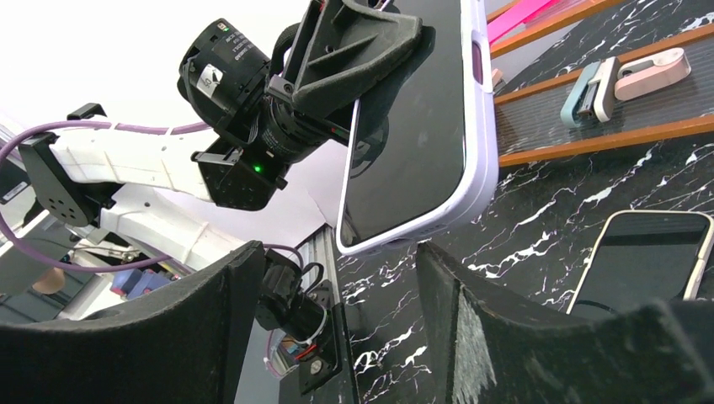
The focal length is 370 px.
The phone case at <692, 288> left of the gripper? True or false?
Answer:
false
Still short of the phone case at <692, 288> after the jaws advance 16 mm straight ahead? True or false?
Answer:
true
